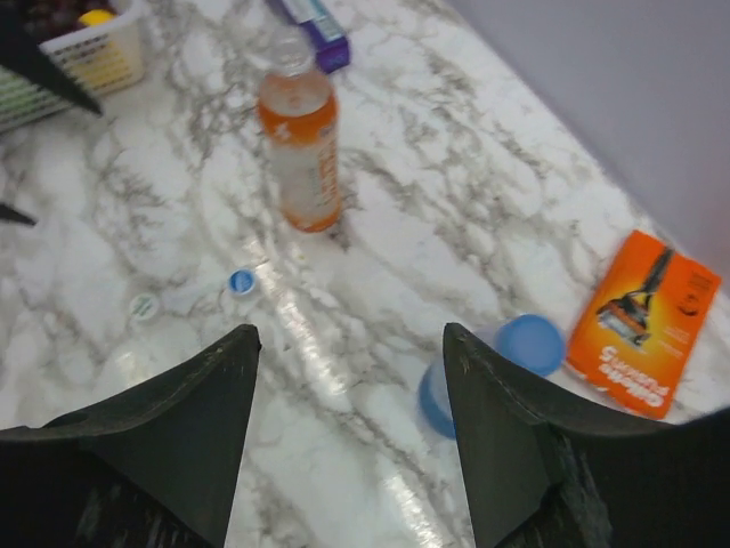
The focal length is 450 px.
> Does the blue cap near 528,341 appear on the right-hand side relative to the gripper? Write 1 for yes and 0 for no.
1
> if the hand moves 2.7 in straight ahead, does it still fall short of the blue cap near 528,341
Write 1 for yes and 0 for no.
0
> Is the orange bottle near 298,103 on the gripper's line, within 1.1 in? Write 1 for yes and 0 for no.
0
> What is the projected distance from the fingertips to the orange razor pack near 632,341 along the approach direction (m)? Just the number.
0.145
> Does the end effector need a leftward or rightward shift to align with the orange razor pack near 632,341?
right
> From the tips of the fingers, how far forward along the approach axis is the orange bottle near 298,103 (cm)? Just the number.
22.6
